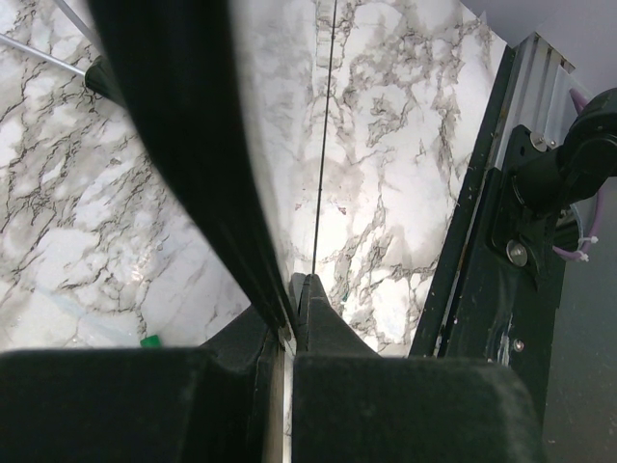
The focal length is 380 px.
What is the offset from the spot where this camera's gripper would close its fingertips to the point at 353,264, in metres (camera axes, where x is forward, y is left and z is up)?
(0.175, -0.043, -0.006)

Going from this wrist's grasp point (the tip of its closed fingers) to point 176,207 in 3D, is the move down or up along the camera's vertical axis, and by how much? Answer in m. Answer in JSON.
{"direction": "up", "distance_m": 0.039}

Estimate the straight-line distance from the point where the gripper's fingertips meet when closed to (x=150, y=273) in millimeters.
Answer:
147

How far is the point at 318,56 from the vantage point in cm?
37.8

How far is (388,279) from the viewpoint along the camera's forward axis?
1.097ft

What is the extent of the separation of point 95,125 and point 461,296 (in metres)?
0.345

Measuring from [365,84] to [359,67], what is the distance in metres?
0.022

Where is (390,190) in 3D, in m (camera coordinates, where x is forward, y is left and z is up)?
(0.368, -0.078, 0.044)

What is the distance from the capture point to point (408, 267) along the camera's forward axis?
0.347m

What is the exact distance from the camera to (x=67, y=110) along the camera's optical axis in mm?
266

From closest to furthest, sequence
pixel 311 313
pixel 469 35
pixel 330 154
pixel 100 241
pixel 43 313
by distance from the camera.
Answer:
pixel 311 313 → pixel 43 313 → pixel 100 241 → pixel 330 154 → pixel 469 35

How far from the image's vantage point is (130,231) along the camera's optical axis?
25.8 cm

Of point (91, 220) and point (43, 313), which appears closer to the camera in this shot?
point (43, 313)

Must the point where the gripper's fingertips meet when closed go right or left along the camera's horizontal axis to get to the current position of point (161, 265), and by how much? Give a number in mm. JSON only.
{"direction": "left", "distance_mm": 97}

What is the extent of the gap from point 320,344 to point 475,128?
0.453 m

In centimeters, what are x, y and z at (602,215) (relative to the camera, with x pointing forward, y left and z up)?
(50.6, -39.4, 2.8)

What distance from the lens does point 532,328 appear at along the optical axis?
1.265 ft

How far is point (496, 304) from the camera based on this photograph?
1.238 ft

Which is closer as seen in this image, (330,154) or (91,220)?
(91,220)

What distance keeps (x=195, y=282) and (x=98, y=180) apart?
97mm

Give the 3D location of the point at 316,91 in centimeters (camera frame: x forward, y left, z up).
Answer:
(36.5, -0.5, 14.0)

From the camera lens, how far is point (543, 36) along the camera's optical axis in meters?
0.587

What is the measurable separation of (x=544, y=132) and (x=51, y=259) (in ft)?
1.901

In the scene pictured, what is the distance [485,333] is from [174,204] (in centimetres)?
30.4

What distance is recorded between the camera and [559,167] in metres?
0.380

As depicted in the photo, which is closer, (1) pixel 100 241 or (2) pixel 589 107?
(1) pixel 100 241

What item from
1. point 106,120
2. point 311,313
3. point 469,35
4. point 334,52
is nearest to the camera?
point 311,313
